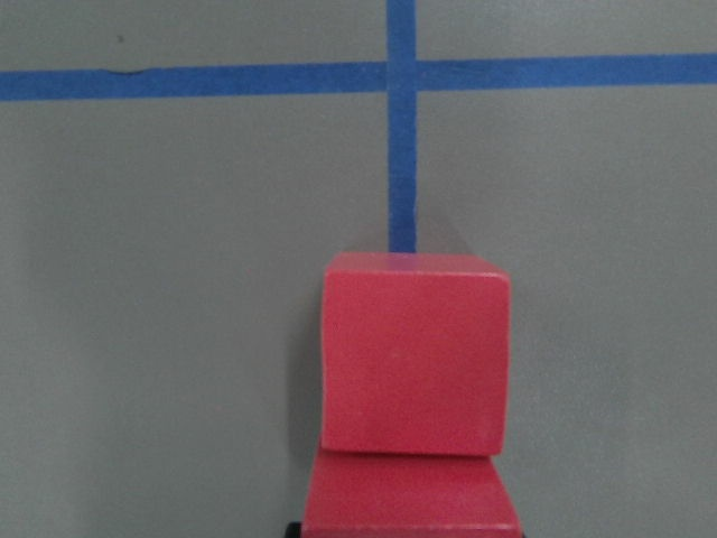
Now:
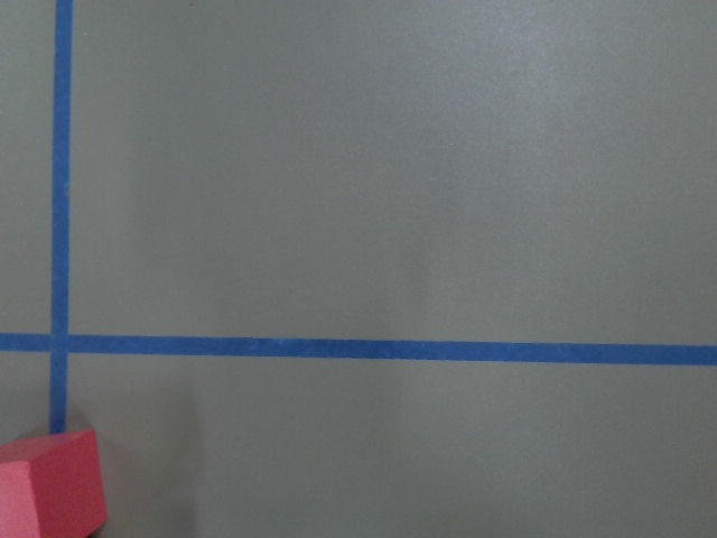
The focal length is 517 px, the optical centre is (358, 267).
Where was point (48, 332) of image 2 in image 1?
[384, 56]
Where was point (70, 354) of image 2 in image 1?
[420, 94]
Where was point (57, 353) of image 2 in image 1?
[400, 92]
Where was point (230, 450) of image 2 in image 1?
[677, 233]
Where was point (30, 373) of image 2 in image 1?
[354, 127]
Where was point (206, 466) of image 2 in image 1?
[639, 260]
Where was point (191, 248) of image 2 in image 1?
out of view
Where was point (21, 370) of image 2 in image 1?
[338, 123]
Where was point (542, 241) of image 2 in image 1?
out of view
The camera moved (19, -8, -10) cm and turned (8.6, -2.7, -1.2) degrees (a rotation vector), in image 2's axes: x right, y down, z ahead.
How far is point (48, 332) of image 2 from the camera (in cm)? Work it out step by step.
In image 1: (384, 56)
Lens distortion: small
Corrected for the turn = (384, 56) rotated by (-8.6, 2.7, 1.2) degrees = (410, 142)
Disparity in x = 410 - 48 = 362 px
Pixels from centre = 410 - 358 = 52 px
Depth = (focal length × move right - pixels from centre × move ahead) / disparity = (517 × 19 - 52 × (-10)) / 362 = (9823 - (-520)) / 362 = 10343 / 362 = 28.6 cm
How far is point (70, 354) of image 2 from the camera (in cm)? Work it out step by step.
In image 1: (420, 94)
Lens distortion: small
Corrected for the turn = (420, 94) rotated by (-8.6, 2.7, 1.2) degrees = (445, 177)
Disparity in x = 445 - 70 = 375 px
Pixels from centre = 445 - 358 = 87 px
Depth = (focal length × move right - pixels from centre × move ahead) / disparity = (517 × 19 - 87 × (-10)) / 375 = (9823 - (-870)) / 375 = 10693 / 375 = 28.5 cm
